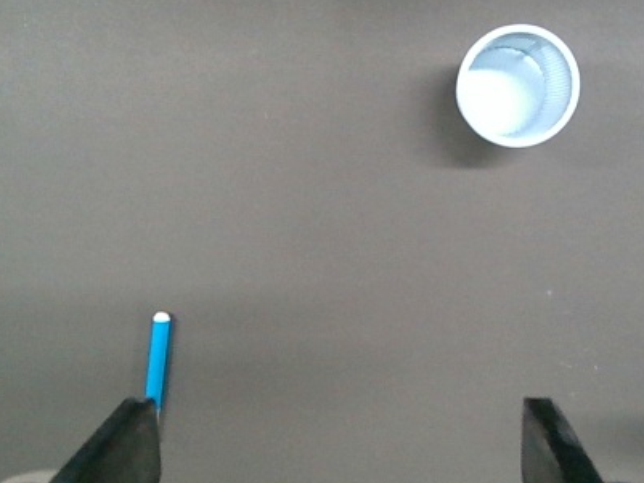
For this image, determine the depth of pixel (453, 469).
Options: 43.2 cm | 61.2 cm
61.2 cm
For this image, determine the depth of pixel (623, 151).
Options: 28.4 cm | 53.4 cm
53.4 cm
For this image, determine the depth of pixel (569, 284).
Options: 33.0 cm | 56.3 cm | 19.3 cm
56.3 cm
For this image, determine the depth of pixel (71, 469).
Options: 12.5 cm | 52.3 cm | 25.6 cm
12.5 cm
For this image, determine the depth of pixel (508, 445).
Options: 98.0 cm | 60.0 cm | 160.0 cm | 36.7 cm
60.0 cm
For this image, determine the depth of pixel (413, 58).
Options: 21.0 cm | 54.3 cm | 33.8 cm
54.3 cm
